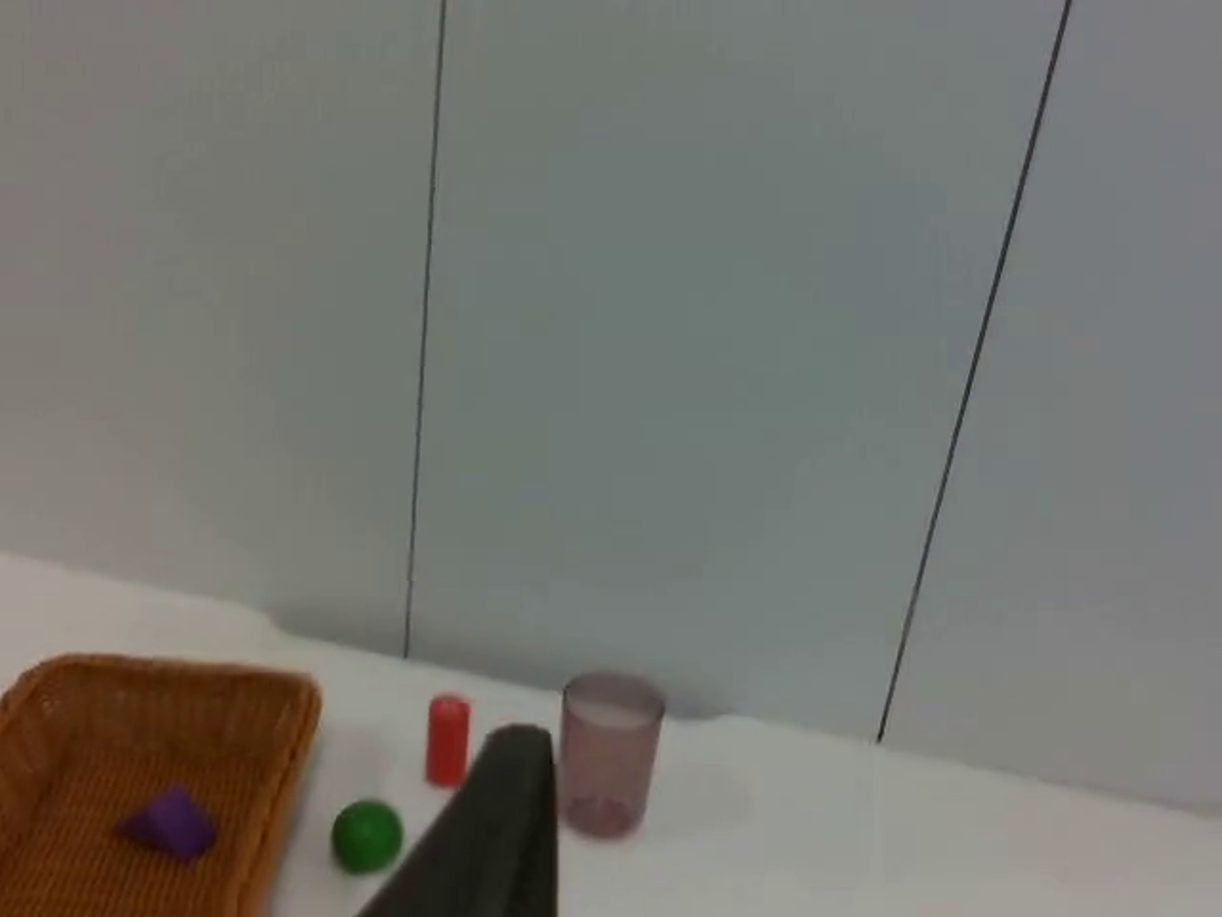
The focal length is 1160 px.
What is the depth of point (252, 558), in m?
1.01
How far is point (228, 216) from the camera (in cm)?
88.1
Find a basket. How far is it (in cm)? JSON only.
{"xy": [115, 694], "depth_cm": 79.5}
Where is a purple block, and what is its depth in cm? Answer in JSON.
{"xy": [170, 822], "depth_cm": 70.7}
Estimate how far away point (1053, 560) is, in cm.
85.6
